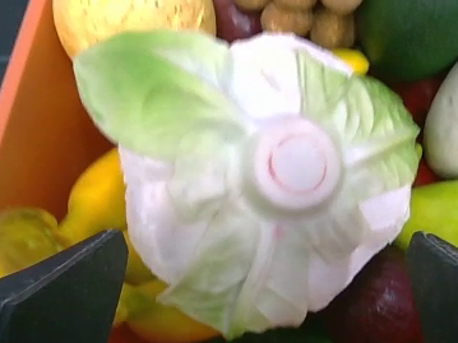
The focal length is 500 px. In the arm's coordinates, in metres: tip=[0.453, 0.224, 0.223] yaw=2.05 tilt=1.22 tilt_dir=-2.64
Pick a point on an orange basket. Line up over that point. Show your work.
Orange basket: at (40, 143)
Where the gripper would land: (269, 261)
Gap right in the image ≈ -0.107 m
Gap up in the image ≈ 0.060 m
Image right, in the arm's axes = (cos(yaw), sin(yaw)) = (cos(2.05), sin(2.05)) = (-0.461, 0.887)
Image up, in the arm's axes = (-sin(yaw), cos(yaw)) = (-0.887, -0.461)
Move = gap right * image right + gap up * image up = -0.107 * (-0.461, 0.887) + 0.060 * (-0.887, -0.461) = (-0.004, -0.123) m
Target = tip + move = (0.453, 0.224) + (-0.004, -0.123) = (0.449, 0.101) m
Distance to move = sqrt((-0.004)^2 + (-0.123)^2) = 0.123 m
Lined up to begin with (within 0.02 m)? 0.123 >= 0.02, so no
